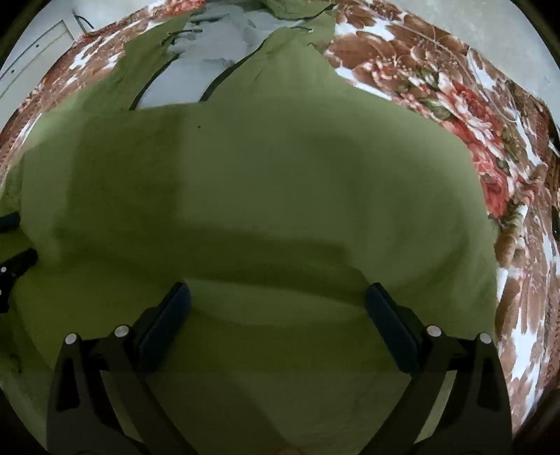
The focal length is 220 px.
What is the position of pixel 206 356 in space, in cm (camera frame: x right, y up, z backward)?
(-3.9, -6.8, -9.3)

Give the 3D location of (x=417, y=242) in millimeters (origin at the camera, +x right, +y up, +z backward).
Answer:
(84, -9, -114)

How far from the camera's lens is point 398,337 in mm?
71

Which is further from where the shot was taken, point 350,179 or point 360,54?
point 360,54

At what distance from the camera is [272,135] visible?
13.6 cm

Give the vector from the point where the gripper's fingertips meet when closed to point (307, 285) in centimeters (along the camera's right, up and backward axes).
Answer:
(1.2, 0.7, 2.3)

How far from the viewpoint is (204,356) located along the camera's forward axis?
0.304 ft

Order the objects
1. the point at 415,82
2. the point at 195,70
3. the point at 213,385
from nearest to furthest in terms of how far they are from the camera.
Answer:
the point at 213,385 → the point at 195,70 → the point at 415,82

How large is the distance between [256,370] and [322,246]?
0.07 metres

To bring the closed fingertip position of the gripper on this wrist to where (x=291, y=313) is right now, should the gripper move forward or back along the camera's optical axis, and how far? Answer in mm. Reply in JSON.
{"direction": "back", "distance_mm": 27}

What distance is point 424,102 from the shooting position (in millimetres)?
203

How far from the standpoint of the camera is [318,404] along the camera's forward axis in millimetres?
86

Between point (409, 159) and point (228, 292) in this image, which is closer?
point (228, 292)

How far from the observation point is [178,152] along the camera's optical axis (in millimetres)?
132

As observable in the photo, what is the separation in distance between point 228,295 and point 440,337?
99 mm

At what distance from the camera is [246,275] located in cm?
10.7

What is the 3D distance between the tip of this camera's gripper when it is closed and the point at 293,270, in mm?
26

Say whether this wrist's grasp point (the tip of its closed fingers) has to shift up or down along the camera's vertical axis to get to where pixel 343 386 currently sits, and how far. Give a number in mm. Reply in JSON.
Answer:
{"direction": "down", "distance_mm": 51}

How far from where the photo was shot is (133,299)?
0.10 metres

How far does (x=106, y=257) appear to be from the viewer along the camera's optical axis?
0.10 m

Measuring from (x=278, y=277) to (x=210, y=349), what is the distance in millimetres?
53

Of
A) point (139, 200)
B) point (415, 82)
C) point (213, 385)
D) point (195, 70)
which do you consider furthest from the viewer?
point (415, 82)

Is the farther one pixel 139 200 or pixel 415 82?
pixel 415 82

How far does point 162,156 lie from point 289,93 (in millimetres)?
107

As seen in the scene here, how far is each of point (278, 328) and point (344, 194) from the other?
0.08 meters

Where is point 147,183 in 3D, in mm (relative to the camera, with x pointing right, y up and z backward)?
(-88, 29, -122)

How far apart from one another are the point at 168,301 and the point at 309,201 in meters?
0.09
